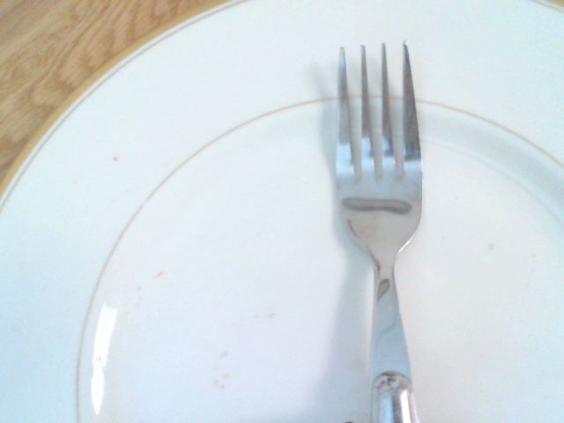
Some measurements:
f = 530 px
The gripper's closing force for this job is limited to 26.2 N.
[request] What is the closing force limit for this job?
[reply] 26.2 N
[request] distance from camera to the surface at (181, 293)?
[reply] about 16.8 cm
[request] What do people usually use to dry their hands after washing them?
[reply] A towel
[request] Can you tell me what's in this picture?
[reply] A metal fork rests on a white plate with gold-coloured trim, which sits on a wood-grain surface.
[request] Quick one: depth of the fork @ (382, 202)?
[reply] about 16.6 cm
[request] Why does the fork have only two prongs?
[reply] It actually has four prongs.
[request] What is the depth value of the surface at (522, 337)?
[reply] about 15.6 cm
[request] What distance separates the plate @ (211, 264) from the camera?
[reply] about 17.0 cm
